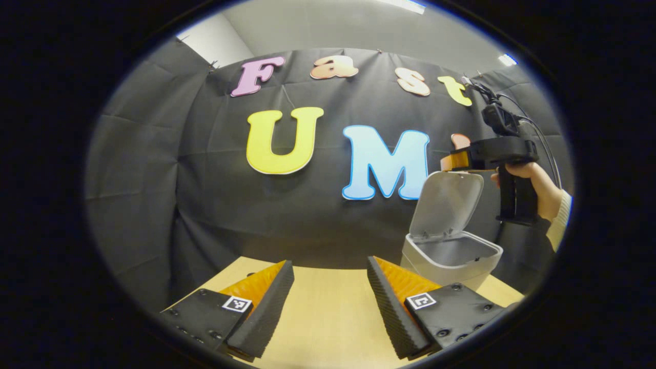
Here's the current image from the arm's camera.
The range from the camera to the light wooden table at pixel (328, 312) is 39.1 cm.
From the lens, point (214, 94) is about 64.6 cm away.
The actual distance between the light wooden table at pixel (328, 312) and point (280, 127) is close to 84.3 cm.
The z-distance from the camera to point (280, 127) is 66.0 cm.
